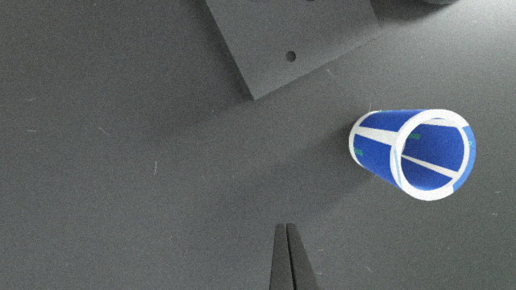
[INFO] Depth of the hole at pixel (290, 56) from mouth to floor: 4 mm
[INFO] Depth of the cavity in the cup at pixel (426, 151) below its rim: 54 mm
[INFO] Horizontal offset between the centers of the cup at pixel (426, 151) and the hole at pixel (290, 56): 90 mm
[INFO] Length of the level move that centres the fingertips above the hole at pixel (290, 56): 73 mm
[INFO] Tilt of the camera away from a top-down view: 13°
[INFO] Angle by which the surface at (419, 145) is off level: 86°
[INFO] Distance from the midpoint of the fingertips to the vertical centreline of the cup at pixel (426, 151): 94 mm
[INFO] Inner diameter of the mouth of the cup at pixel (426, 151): 41 mm
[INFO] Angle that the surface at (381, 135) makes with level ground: 87°
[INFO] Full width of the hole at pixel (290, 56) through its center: 6 mm
